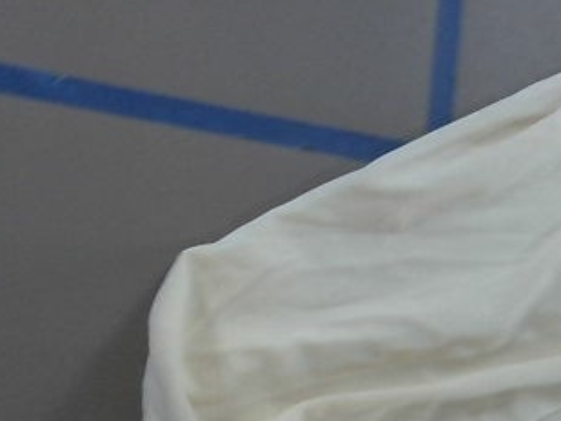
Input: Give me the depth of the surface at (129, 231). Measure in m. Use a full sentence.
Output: From the viewpoint of this photo, the surface at (129, 231) is 0.273 m away.
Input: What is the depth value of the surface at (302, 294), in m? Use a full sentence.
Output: In camera coordinates, the surface at (302, 294) has a depth of 0.272 m.
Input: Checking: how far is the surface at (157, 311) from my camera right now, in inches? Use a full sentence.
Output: The estimated depth of the surface at (157, 311) from the camera is 10.2 in.
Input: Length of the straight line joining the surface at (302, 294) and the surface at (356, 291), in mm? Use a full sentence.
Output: A string stretched from the surface at (302, 294) to the surface at (356, 291) would measure 19 mm.
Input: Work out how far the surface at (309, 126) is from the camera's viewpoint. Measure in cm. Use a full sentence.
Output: The distance from the camera to the surface at (309, 126) is 29.9 cm.
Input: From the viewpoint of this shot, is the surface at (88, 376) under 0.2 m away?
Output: No
